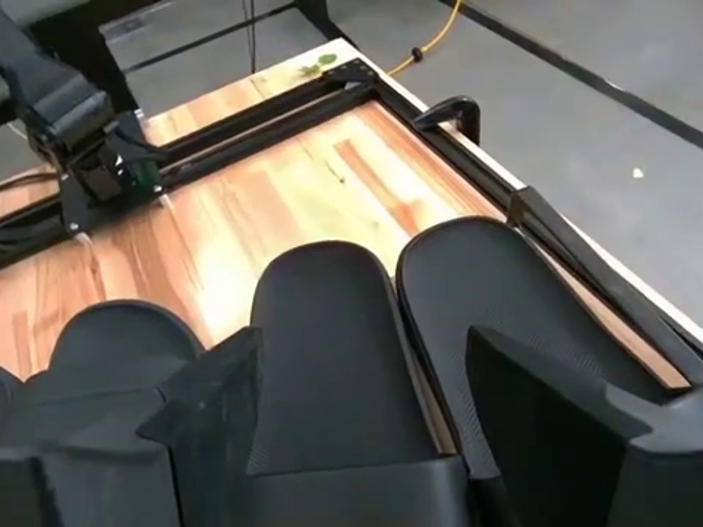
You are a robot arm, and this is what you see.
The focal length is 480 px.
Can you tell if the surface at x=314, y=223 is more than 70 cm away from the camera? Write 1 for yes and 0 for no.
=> 0
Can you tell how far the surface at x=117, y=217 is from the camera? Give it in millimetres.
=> Approx. 562 mm.
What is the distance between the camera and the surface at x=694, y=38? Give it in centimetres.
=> Approx. 208.8 cm.
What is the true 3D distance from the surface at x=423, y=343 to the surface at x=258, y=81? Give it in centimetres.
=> Approx. 60.8 cm.
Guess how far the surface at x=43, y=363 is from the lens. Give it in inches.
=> Approx. 17.7 in.
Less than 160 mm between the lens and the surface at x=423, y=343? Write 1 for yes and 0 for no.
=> 0
